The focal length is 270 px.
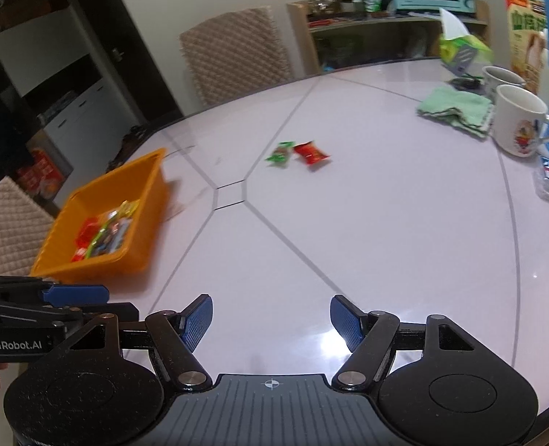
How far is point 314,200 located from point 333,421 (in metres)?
0.297

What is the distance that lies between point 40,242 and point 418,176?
114.4 cm

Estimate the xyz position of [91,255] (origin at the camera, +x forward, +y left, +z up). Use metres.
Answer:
(0.345, 0.279, -0.046)

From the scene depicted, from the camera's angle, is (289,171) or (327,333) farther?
(289,171)

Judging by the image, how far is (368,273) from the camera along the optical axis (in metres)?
0.248

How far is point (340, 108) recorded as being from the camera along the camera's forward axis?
459mm

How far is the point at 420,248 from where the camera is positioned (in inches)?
9.68

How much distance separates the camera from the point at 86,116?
2051 mm

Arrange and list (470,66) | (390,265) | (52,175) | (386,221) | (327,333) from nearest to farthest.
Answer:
(327,333) → (390,265) → (386,221) → (470,66) → (52,175)

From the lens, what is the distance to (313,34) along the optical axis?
113.5 cm

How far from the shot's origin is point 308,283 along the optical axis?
0.856 feet

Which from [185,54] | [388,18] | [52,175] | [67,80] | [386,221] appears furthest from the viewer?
[67,80]

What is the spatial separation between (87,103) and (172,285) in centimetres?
279.1

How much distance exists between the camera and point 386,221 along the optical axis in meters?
0.279

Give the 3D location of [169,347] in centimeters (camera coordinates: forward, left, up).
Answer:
(6.7, 3.0, -3.5)

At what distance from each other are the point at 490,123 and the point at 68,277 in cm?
73.5

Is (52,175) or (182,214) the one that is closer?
(182,214)

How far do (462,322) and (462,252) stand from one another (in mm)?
74

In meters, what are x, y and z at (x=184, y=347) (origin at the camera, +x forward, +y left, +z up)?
(0.068, 0.026, -0.035)

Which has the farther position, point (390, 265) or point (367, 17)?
point (367, 17)

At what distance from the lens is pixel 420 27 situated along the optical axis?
0.850 m

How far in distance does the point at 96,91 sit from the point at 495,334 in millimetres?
3300

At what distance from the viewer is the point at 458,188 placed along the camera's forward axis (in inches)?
10.80
